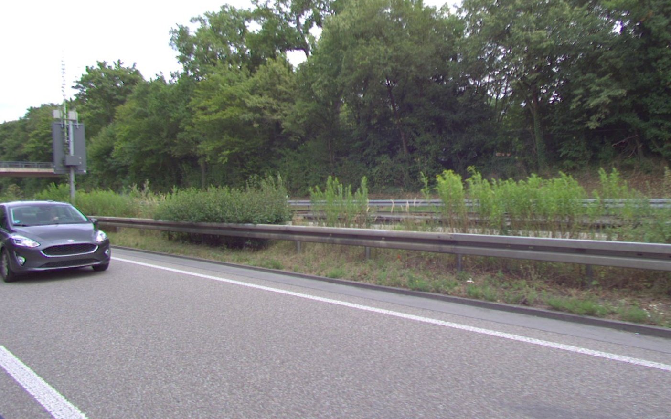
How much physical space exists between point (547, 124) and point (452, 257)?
21.8 m

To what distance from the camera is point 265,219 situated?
1084 centimetres

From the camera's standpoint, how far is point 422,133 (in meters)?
29.0

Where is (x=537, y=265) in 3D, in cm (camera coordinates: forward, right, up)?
(693, 303, -81)

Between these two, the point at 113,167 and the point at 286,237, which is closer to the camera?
the point at 286,237

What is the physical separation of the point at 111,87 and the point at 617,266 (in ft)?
278

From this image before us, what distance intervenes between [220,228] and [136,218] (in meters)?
6.33

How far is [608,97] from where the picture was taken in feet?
74.1

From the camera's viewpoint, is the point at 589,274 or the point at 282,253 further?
the point at 282,253

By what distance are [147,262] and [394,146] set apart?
23.3 metres

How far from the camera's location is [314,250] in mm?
10195

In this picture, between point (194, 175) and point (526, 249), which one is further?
point (194, 175)

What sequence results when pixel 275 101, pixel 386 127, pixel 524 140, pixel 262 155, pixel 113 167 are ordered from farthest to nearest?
pixel 113 167 → pixel 262 155 → pixel 275 101 → pixel 386 127 → pixel 524 140

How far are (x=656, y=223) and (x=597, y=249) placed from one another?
94cm

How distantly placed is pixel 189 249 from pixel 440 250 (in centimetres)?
755

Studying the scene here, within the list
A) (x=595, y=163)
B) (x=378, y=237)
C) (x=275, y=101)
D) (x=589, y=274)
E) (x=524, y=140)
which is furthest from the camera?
(x=275, y=101)

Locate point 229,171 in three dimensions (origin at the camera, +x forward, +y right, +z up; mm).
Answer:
(44547, -9600, 3420)

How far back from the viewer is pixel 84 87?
79.3 m

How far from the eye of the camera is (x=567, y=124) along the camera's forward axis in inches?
938

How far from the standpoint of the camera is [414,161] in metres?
29.6

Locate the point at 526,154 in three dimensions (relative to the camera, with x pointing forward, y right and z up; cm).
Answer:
(2573, 1067, 296)

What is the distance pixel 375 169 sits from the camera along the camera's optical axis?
33144 millimetres

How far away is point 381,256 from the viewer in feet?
28.8
